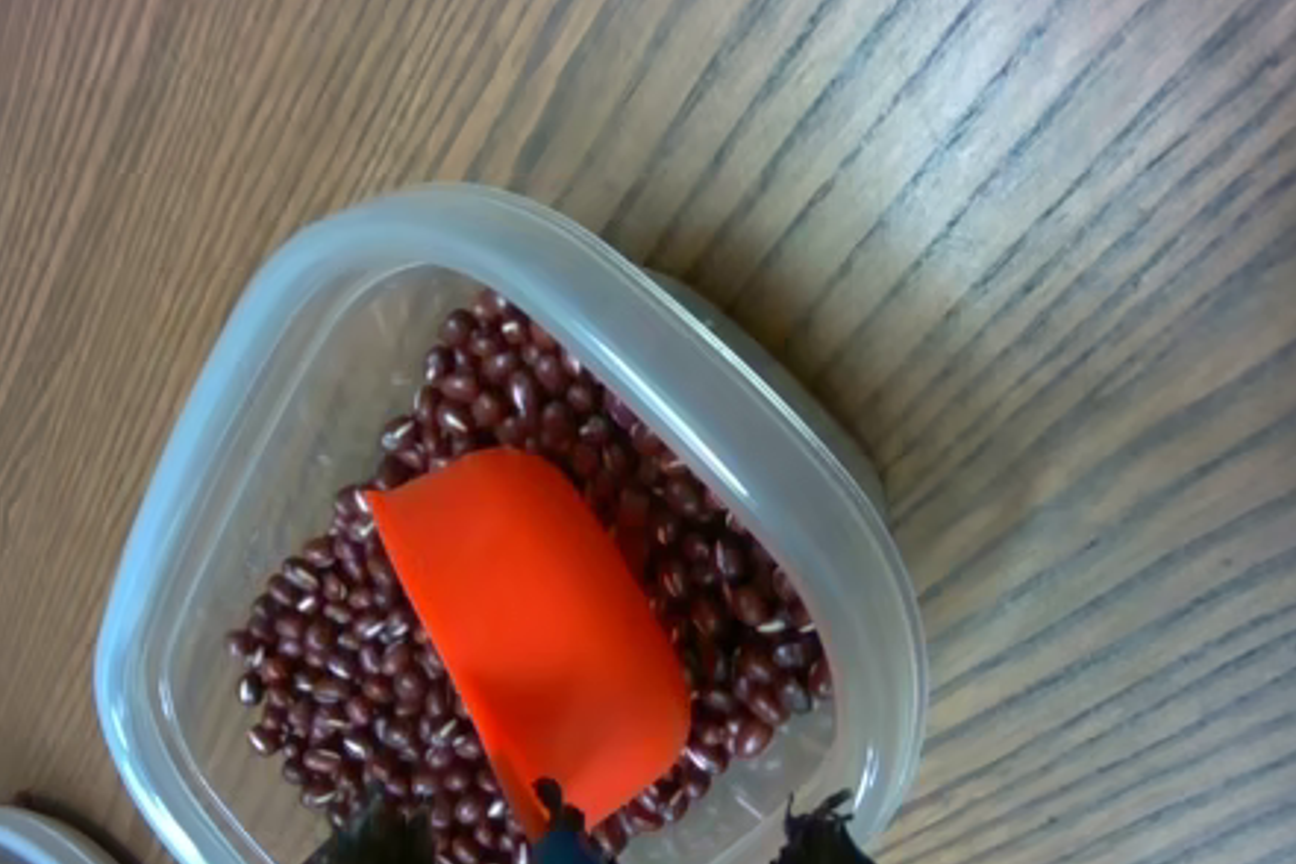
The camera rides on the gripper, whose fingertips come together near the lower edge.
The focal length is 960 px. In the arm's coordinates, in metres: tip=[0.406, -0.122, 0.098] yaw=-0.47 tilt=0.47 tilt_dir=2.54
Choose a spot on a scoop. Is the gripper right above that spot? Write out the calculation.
Scoop: at (524, 598)
Going straight down, the gripper lands at: (810, 585)
Gap right in the image ≈ -0.037 m
Gap up in the image ≈ 0.002 m
Image right, in the arm's axes = (cos(yaw), sin(yaw)) = (cos(-0.47), sin(-0.47)) = (0.892, -0.453)
Image up, in the arm's axes = (-sin(yaw), cos(yaw)) = (0.453, 0.892)
Move = gap right · image right + gap up · image up = -0.037 · (0.892, -0.453) + 0.002 · (0.453, 0.892) = (-0.032, 0.019) m
Goal = tip + move = (0.406, -0.122) + (-0.032, 0.019) = (0.374, -0.103) m
Length of the move = √((-0.032)² + 0.019²) = 0.037 m
Lined up (within 0.02 m)? 0.037 ≥ 0.02, so no
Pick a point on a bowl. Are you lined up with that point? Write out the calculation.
Bowl: at (310, 371)
Going straight down, the gripper lands at: (810, 585)
Gap right in the image ≈ -0.074 m
Gap up in the image ≈ 0.033 m
Image right, in the arm's axes = (cos(yaw), sin(yaw)) = (cos(-0.47), sin(-0.47)) = (0.892, -0.453)
Image up, in the arm's axes = (-sin(yaw), cos(yaw)) = (0.453, 0.892)
Move = gap right · image right + gap up · image up = -0.074 · (0.892, -0.453) + 0.033 · (0.453, 0.892) = (-0.051, 0.063) m
Goal = tip + move = (0.406, -0.122) + (-0.051, 0.063) = (0.355, -0.059) m
Length of the move = √((-0.051)² + 0.063²) = 0.081 m
Lined up (within 0.02 m)? 0.081 ≥ 0.02, so no
